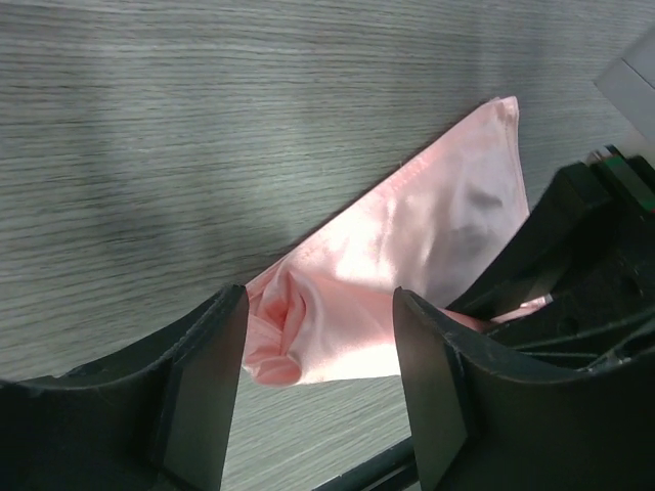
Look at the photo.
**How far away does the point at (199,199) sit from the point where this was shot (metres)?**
The depth is 0.152 meters.

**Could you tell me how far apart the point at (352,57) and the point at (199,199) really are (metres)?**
approx 0.089 meters

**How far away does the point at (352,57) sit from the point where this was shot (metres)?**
0.171 meters from the camera.

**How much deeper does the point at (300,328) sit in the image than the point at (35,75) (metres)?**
Close to 0.053 meters.

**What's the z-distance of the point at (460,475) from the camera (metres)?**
The camera is 0.081 meters from the point at (460,475).

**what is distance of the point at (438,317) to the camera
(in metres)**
0.109 meters.

